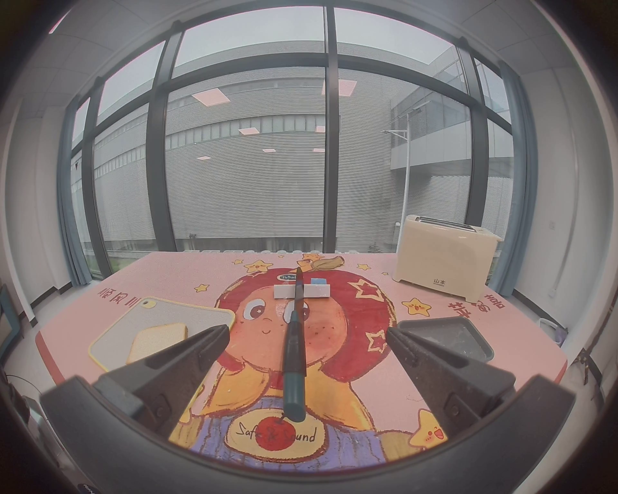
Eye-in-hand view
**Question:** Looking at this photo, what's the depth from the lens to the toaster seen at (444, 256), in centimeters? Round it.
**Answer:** Somewhere near 31 centimeters.

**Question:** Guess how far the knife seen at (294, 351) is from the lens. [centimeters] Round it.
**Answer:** I'd say 16 centimeters.

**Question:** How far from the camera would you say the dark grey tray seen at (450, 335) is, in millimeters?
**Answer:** Around 206 millimeters.

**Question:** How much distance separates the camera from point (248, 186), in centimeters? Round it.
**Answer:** I'd say 121 centimeters.

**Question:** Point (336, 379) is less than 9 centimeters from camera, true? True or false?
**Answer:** false

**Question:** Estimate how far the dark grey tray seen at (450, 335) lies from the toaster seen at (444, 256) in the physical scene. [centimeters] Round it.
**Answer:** Somewhere around 17 centimeters.

